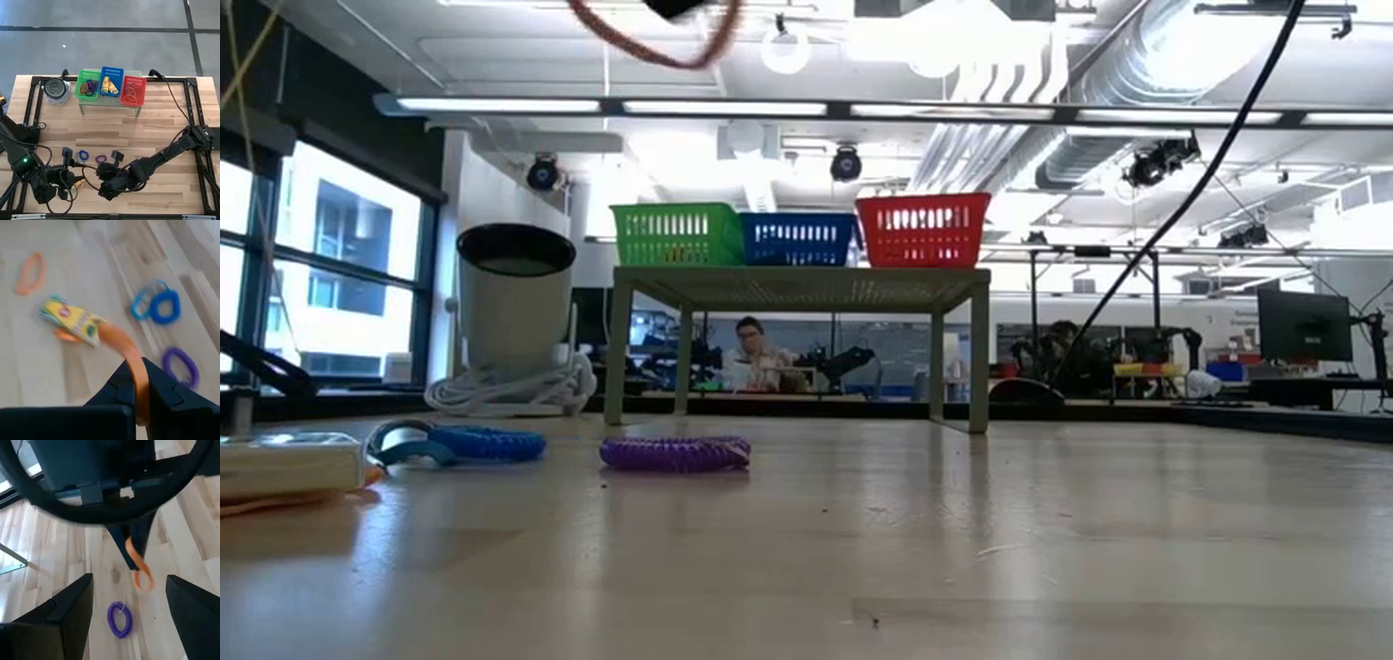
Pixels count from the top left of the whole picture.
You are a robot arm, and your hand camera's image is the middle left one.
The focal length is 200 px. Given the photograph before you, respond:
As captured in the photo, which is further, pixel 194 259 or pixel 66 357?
pixel 194 259

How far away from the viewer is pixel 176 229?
13.98 inches

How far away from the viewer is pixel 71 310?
278 mm

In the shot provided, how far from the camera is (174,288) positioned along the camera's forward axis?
1.010ft

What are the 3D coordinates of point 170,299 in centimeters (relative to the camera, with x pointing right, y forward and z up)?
(9.3, 30.0, 4.8)

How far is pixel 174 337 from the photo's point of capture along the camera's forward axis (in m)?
0.277

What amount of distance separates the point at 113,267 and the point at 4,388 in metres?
0.234

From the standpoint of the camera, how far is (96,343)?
262 mm

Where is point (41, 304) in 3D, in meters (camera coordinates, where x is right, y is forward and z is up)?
(-0.102, 0.301, 0.039)

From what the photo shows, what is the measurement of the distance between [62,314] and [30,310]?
57 mm

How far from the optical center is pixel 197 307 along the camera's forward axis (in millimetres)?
294

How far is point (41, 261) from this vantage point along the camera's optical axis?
330 millimetres

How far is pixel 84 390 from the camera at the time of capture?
253 mm

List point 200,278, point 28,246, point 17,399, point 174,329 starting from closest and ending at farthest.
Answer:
point 17,399
point 174,329
point 200,278
point 28,246

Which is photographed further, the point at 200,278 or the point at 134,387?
the point at 200,278

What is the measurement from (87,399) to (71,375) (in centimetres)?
3.7
